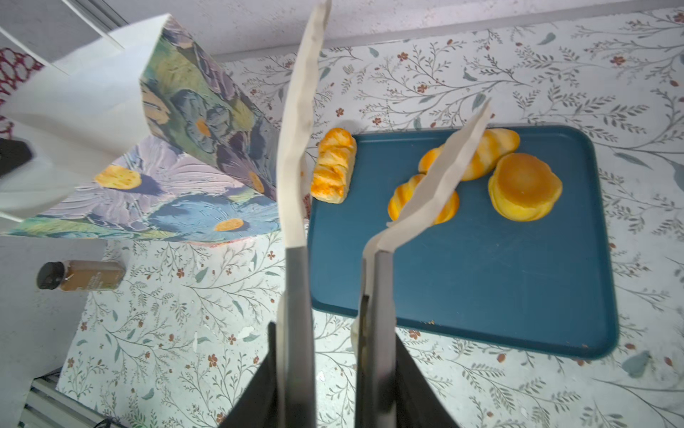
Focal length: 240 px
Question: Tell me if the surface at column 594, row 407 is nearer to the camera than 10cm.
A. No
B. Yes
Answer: A. No

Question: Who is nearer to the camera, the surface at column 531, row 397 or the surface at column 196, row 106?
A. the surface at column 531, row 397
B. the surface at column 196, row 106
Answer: B. the surface at column 196, row 106

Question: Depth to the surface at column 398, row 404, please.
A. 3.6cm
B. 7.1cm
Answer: B. 7.1cm

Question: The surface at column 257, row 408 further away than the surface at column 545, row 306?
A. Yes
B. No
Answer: B. No

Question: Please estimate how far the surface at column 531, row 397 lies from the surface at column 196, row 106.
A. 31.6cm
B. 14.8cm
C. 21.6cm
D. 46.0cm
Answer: D. 46.0cm

